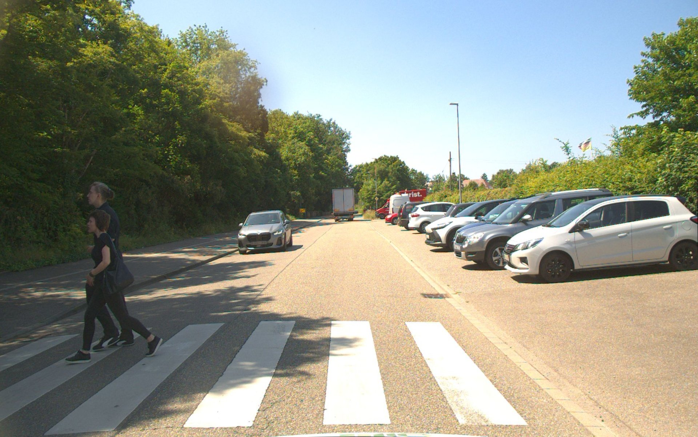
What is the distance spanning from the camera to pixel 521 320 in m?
8.15

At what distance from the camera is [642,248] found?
11.3 m

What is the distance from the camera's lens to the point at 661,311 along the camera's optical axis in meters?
7.81

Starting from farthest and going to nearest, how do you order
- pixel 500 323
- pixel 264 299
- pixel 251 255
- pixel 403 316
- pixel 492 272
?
pixel 251 255 → pixel 492 272 → pixel 264 299 → pixel 403 316 → pixel 500 323

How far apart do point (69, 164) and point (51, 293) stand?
1448 centimetres

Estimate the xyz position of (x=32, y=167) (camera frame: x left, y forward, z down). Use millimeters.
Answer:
(10897, 19855, -1539)

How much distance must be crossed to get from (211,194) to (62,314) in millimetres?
31369

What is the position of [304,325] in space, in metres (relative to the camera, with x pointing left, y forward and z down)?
(0.68, 7.98, 1.43)

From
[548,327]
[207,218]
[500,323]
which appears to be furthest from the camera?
[207,218]

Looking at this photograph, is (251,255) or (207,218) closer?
(251,255)

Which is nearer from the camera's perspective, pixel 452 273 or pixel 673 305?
pixel 673 305

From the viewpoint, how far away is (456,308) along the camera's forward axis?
30.9 ft

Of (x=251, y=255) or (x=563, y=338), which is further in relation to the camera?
(x=251, y=255)

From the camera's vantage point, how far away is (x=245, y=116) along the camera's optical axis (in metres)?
62.3

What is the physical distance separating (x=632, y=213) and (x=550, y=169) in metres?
19.2

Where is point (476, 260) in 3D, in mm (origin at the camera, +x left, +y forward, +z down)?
(-3231, 15614, 1157)

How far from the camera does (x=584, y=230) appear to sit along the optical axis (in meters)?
11.3

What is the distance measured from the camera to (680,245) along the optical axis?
36.9ft

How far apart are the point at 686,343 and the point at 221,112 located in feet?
141

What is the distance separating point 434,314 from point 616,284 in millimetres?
3612

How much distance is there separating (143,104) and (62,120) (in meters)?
16.5

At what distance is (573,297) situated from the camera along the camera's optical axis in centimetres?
941

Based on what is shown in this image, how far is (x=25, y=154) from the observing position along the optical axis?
21.2 m
